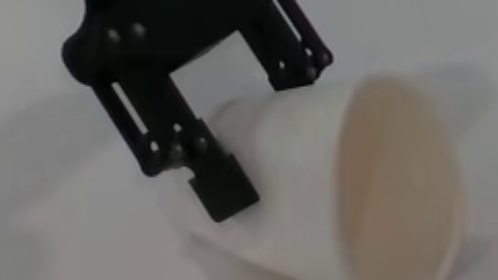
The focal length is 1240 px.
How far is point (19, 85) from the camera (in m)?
0.599
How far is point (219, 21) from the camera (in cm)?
38.6
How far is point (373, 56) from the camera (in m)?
0.585
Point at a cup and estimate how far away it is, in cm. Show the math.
Position in the image: (359, 217)
Endpoints: (213, 124), (463, 229)
Apparent size = sqrt((463 - 213)**2 + (229 - 124)**2) = 271 px
Real size ~ 9.4 cm
Depth = focal length * real size / apparent size = 1240 * 9.4 / 271 = 43.0 cm
